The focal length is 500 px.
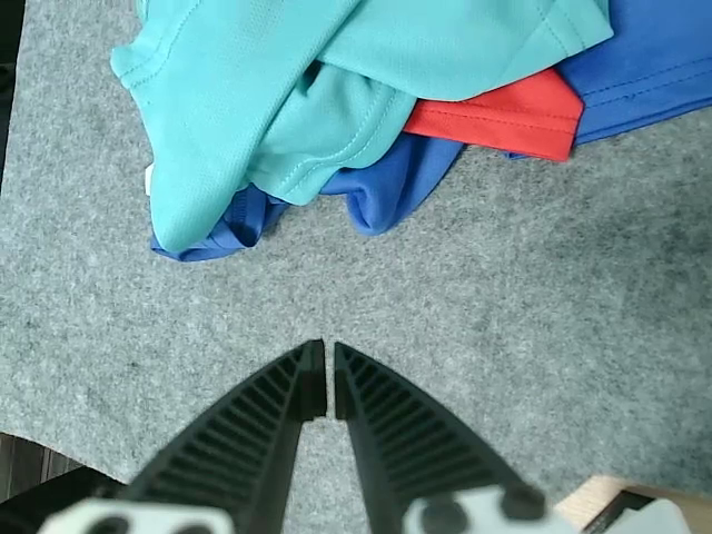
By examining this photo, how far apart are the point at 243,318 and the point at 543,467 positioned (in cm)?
17.3

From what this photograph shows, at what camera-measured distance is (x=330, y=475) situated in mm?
264

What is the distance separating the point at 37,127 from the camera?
37.2 centimetres

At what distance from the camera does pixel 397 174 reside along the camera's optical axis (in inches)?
8.80

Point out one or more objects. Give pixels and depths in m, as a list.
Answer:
- blue shirt (389, 188): 0.223 m
- red shirt (500, 110): 0.213 m
- teal shirt (333, 99): 0.195 m

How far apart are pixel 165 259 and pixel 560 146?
0.770 ft

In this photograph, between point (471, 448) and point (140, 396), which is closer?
point (471, 448)

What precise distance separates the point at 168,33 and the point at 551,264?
0.190 m

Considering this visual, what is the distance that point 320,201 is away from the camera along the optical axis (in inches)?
10.66

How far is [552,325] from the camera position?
0.221m

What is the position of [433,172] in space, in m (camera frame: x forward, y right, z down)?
(0.236, 0.037, -0.045)

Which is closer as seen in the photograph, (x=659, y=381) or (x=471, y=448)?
(x=471, y=448)

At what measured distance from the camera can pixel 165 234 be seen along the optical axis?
0.216m

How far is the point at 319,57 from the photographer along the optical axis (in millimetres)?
193

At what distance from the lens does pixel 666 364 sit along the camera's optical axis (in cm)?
20.3

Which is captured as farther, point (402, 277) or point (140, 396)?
point (140, 396)

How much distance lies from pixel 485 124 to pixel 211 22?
0.384 feet

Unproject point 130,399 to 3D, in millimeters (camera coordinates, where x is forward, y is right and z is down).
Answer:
(324, -143, 85)
